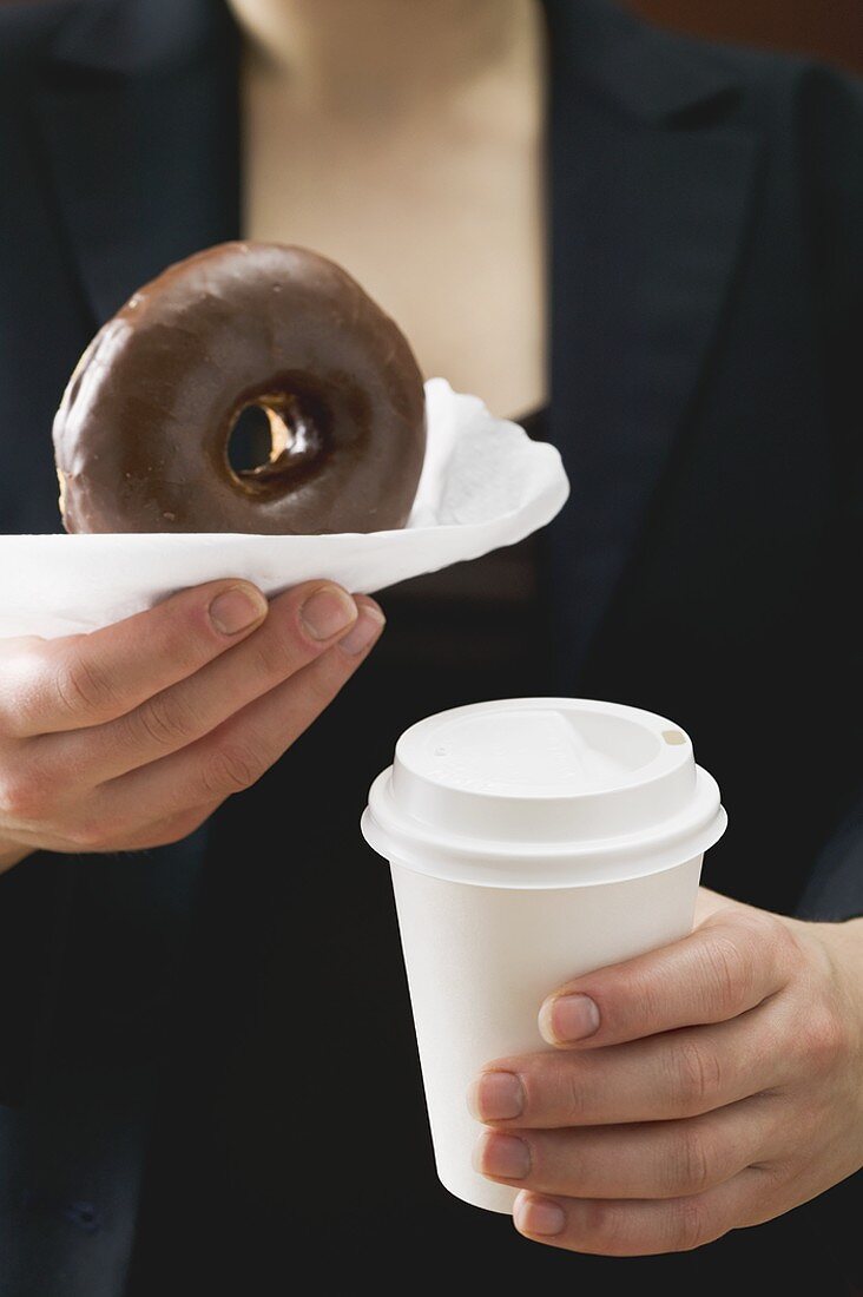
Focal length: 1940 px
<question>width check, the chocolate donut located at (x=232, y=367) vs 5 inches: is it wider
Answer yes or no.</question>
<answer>no</answer>
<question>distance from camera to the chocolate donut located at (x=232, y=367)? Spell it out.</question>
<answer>twenty inches</answer>
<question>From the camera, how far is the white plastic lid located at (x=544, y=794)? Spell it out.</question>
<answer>eighteen inches</answer>
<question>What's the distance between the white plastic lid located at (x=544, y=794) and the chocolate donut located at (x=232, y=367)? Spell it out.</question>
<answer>six inches</answer>
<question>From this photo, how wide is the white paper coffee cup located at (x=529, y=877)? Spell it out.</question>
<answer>three inches</answer>
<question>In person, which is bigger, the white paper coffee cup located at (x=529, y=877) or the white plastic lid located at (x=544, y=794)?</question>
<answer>the white paper coffee cup</answer>
